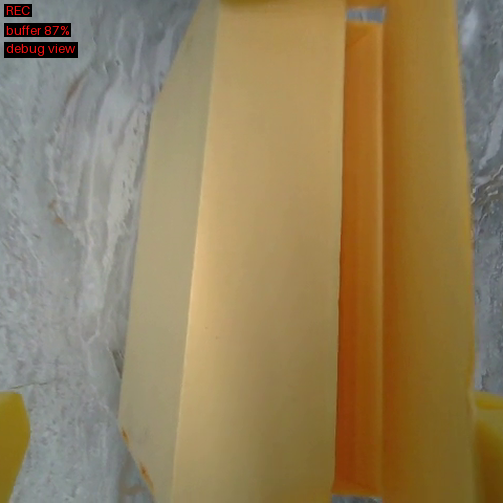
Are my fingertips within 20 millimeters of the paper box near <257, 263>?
no
